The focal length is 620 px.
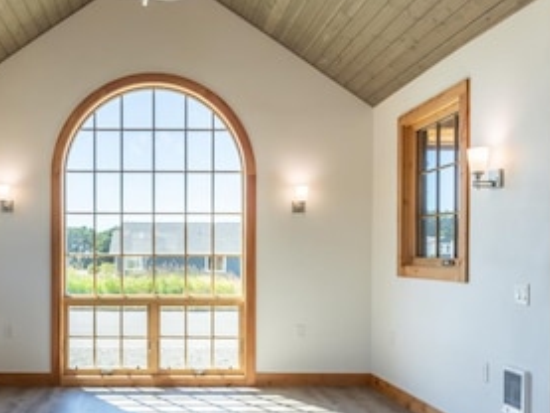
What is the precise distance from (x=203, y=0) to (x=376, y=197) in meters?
2.59

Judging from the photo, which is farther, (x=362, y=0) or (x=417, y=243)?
(x=417, y=243)

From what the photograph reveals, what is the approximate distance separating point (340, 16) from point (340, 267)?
7.82ft

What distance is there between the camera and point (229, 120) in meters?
6.25

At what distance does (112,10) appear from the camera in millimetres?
6076

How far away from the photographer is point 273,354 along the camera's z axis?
242 inches

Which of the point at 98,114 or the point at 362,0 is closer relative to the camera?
the point at 362,0

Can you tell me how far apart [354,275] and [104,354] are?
261cm

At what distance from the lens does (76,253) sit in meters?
5.98

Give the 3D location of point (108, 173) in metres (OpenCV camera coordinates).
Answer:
(-1.70, -0.33, 6.13)

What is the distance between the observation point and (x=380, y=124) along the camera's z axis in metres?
6.35

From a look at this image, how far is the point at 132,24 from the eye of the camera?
241 inches

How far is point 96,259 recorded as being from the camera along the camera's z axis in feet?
19.7

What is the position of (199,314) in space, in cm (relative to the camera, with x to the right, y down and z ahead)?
(-78, 109, 616)

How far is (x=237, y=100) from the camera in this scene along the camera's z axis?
6272mm

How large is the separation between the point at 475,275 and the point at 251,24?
3299mm

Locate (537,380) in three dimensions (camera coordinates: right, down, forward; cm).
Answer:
(146, 101, 381)

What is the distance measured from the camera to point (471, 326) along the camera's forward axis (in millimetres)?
4565

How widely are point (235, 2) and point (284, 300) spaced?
9.58 ft

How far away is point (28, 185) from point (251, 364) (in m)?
2.82
